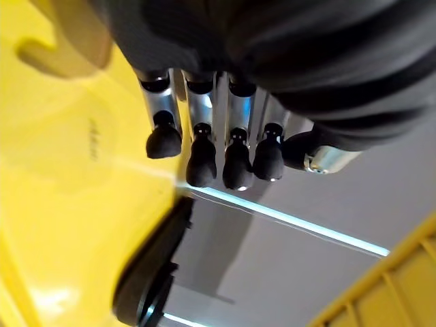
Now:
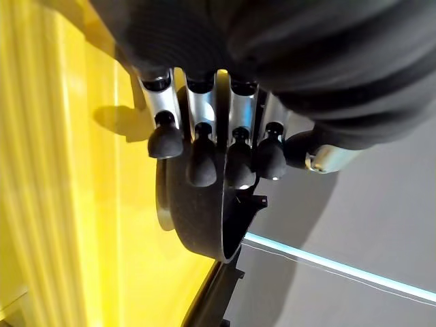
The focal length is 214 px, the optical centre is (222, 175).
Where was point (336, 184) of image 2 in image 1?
hidden
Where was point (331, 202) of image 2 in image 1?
hidden
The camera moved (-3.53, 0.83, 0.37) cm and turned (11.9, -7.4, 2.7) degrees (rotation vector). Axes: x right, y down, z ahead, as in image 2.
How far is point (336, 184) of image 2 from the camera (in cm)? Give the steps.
In image 1: hidden, so can't triangulate
Depth by eye ≈ 72.5 cm
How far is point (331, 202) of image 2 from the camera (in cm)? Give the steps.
In image 1: hidden, so can't triangulate
Depth by eye ≈ 75.3 cm
